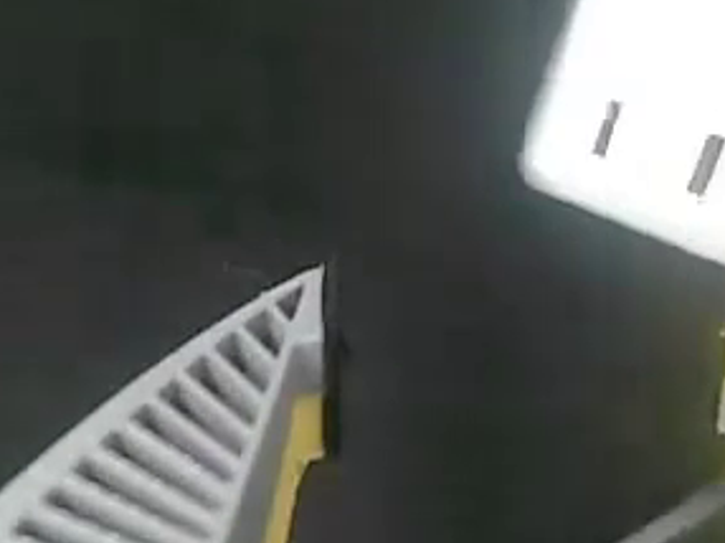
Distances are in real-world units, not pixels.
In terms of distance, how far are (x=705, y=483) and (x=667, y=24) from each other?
6.5cm

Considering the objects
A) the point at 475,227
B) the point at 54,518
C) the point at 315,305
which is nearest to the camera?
the point at 54,518

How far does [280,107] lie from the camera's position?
0.494 feet

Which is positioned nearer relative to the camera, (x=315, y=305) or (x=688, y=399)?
(x=315, y=305)

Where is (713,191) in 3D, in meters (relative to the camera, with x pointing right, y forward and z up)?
(0.037, 0.119, 0.008)

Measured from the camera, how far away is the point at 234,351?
11.7 cm

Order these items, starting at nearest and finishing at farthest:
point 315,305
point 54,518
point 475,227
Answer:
point 54,518 → point 315,305 → point 475,227

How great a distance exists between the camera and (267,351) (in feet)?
0.397

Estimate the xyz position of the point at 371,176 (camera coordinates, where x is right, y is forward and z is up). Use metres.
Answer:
(0.001, 0.150, 0.012)

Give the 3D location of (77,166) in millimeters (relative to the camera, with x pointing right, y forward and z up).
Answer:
(-38, 158, 14)

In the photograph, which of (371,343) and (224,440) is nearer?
(224,440)

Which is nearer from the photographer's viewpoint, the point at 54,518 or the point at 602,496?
the point at 54,518

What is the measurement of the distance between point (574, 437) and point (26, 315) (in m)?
0.077

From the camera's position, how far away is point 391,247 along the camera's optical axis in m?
0.152

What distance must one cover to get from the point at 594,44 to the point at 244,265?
0.059 meters

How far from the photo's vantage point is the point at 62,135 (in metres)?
0.158

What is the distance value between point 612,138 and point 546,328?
3.7cm

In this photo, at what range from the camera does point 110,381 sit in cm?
16.6

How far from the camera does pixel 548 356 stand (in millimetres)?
152

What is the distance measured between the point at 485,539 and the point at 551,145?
6.2cm

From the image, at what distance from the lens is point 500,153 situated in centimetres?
14.6

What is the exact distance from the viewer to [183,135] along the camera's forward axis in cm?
15.4

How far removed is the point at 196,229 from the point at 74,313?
21 millimetres
